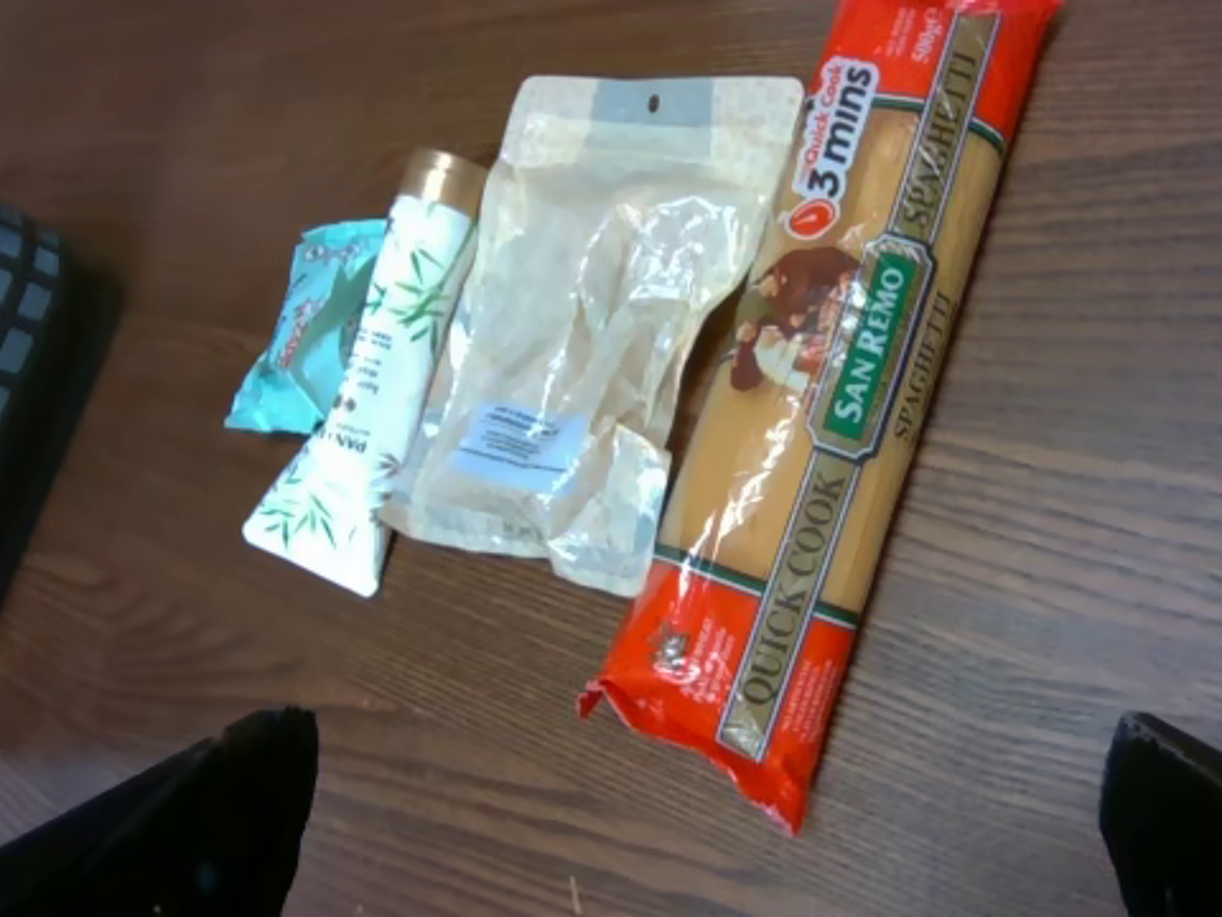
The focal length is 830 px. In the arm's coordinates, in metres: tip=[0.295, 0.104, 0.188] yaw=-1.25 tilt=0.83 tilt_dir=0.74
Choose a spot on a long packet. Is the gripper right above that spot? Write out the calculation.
Long packet: pixel (724, 671)
Spot straight below the gripper: (953, 734)
Error right in the image ≈ -0.066 m
Error up in the image ≈ 0.020 m
Image right, in the arm's axes = (cos(yaw), sin(yaw)) = (cos(-1.25), sin(-1.25)) = (0.315, -0.949)
Image up, in the arm's axes = (-sin(yaw), cos(yaw)) = (0.949, 0.315)
Move = error right · image right + error up · image up = -0.066 · (0.315, -0.949) + 0.020 · (0.949, 0.315) = (-0.002, 0.069) m
Target = tip + move = (0.295, 0.104) + (-0.002, 0.069) = (0.293, 0.173) m
Length of the move = √((-0.002)² + 0.069²) = 0.069 m
Lined up (within 0.02 m)? 0.069 ≥ 0.02, so no
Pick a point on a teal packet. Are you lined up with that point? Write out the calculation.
Teal packet: pixel (288, 390)
Spot straight below the gripper: (953, 734)
Error right in the image ≈ -0.309 m
Error up in the image ≈ 0.161 m
Image right, in the arm's axes = (cos(yaw), sin(yaw)) = (cos(-1.25), sin(-1.25)) = (0.315, -0.949)
Image up, in the arm's axes = (-sin(yaw), cos(yaw)) = (0.949, 0.315)
Move = error right · image right + error up · image up = -0.309 · (0.315, -0.949) + 0.161 · (0.949, 0.315) = (0.055, 0.344) m
Target = tip + move = (0.295, 0.104) + (0.055, 0.344) = (0.350, 0.448) m
Length of the move = √(0.055² + 0.344²) = 0.348 m
Lined up (within 0.02 m)? 0.348 ≥ 0.02, so no
